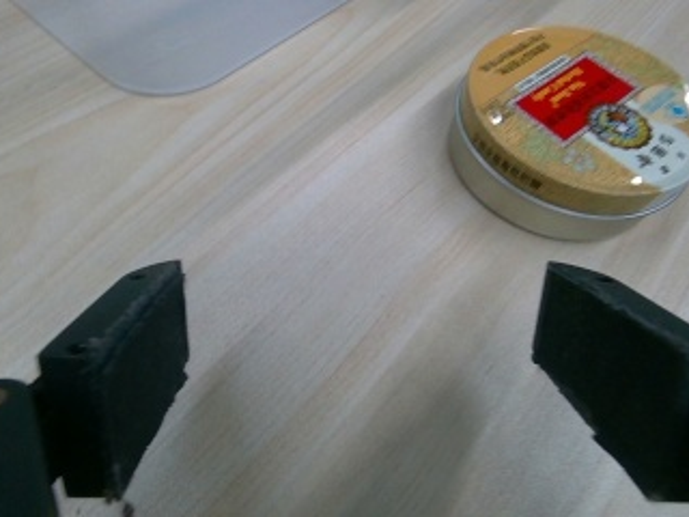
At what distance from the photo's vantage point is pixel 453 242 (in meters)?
0.14

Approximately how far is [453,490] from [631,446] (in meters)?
0.05

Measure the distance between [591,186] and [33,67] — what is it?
0.18 meters

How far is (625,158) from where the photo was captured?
129 millimetres

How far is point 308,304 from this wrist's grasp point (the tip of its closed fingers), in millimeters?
20

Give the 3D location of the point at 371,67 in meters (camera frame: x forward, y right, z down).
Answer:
(0.175, 0.010, -0.071)

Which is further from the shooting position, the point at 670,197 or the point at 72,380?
the point at 670,197

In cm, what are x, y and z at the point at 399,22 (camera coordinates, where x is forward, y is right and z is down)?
(19.0, 2.2, -9.5)

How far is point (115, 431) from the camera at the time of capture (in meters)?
0.06

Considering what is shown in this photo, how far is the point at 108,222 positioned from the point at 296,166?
0.06 meters

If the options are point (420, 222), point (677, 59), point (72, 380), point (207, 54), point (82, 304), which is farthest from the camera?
point (677, 59)

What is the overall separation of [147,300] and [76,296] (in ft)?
0.20

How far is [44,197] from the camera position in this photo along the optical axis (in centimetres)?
13.5

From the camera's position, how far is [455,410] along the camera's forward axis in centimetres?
11.7

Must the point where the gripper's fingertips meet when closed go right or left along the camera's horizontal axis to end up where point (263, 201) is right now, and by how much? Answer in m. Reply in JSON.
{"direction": "left", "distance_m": 0.029}

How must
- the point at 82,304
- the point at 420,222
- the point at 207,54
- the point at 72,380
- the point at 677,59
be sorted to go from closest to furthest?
1. the point at 72,380
2. the point at 82,304
3. the point at 420,222
4. the point at 207,54
5. the point at 677,59

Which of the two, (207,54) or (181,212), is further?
(207,54)

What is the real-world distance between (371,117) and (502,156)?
0.170 ft

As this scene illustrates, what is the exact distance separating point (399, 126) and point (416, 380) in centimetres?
8.7

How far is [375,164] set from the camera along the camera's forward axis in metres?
0.15

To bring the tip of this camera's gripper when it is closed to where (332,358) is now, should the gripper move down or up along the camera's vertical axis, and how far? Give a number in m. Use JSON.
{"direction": "down", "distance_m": 0.018}

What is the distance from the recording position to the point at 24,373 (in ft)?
0.36

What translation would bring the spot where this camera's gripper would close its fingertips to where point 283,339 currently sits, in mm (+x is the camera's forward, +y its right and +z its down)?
(8, -20, 14)

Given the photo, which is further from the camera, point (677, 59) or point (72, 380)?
point (677, 59)

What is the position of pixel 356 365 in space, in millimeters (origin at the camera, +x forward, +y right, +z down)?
(120, 3, 27)

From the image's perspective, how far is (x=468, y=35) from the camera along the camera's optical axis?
0.19 meters

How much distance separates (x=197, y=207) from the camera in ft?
0.45
